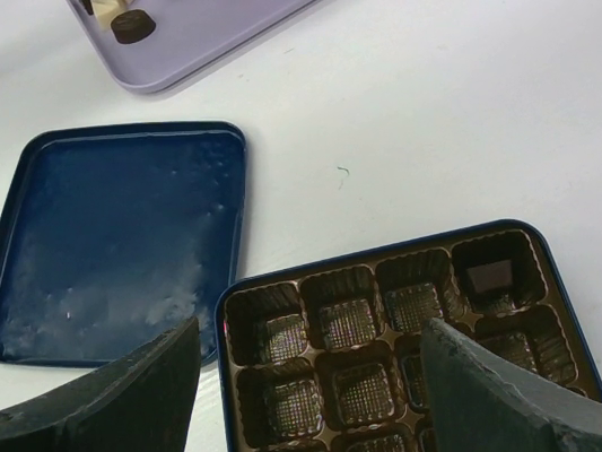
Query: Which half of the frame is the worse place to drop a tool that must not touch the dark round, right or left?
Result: Left.
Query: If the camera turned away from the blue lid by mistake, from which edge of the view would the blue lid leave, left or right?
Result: Left.
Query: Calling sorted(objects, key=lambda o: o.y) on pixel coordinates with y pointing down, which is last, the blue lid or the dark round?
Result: The blue lid.
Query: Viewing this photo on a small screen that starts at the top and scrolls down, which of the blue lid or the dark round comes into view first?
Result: The dark round.
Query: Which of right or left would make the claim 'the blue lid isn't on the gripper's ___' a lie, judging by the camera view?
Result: Left.
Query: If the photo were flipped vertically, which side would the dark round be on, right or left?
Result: Left.
